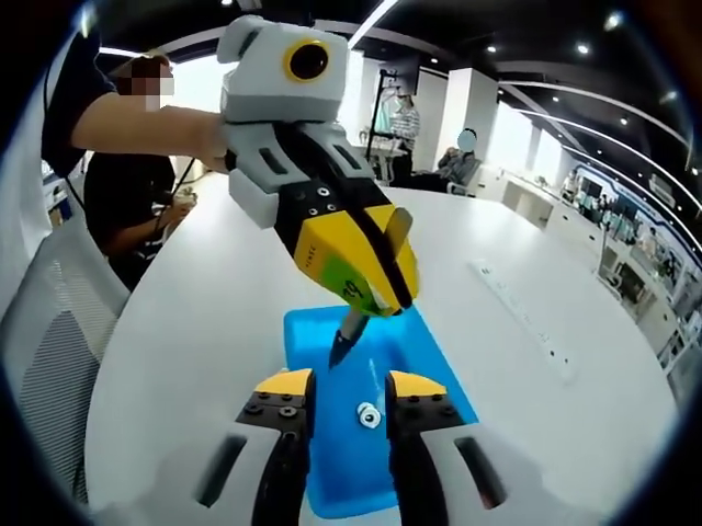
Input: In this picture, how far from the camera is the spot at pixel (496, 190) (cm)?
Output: I'd say 250.7 centimeters.
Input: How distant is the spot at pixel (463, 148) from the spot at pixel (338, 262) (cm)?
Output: approx 245.4 centimeters
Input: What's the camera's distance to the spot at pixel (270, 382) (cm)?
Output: Depth: 9.0 centimeters.
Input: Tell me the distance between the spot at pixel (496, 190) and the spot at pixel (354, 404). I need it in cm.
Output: Estimated: 322.2 centimeters.
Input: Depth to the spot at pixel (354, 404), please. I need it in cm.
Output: Maybe 17.5 centimeters.
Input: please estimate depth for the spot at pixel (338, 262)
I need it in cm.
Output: About 8.7 centimeters.
